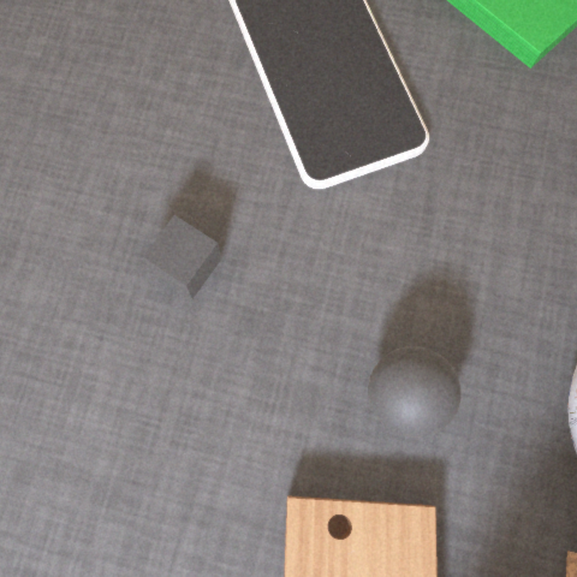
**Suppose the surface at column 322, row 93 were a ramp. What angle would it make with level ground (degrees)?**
0 deg

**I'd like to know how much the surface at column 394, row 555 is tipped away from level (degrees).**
0 deg

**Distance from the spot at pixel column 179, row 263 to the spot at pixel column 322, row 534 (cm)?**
14.5 cm

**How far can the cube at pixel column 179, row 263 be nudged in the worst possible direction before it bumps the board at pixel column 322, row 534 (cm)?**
11.1 cm

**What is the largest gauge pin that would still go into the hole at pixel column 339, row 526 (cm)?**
1.1 cm

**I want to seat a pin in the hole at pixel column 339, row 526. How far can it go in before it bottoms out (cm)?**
1.6 cm

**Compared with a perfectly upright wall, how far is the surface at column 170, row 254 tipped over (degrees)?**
90 deg

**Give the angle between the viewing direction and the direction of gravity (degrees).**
15 deg

